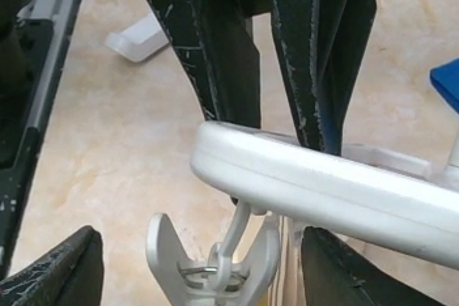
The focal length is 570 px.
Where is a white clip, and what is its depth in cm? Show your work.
Location: (215, 290)
Edge pixels: (160, 285), (277, 267)
Size in pixels = √((277 - 160)² + (285 - 267)²) = 118 px
Physical size ≈ 2.9 cm
Distance = focal length · physical size / size in pixels = 570 · 2.9 / 118 = 14.0 cm
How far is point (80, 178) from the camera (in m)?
0.462
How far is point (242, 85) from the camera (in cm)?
18.8
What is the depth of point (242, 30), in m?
0.200
